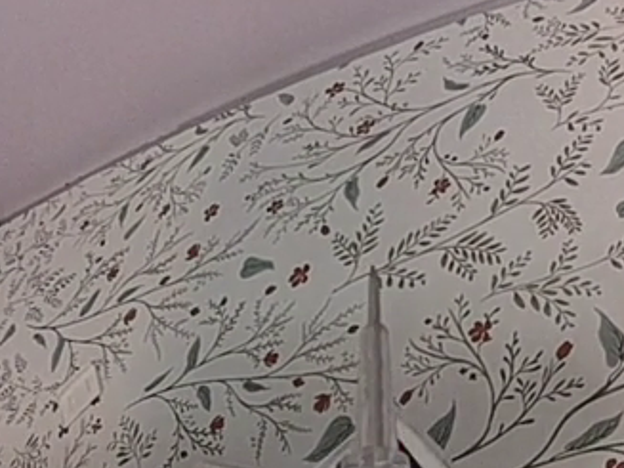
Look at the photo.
Depth to the point at <229, 421>, please. Use cm.
Answer: 38.4
If I'm looking through this camera, how far away is the point at <312, 12>, in cm?
Answer: 57.0
How far would I have to move to get from the point at <554, 235> to the point at <203, 400> in a straight line, in cm?
Answer: 23.9
What depth does the camera see the point at <233, 234> at, in cm?
Answer: 50.0
distance from camera to the point at <554, 235>, in cm?
Answer: 33.1
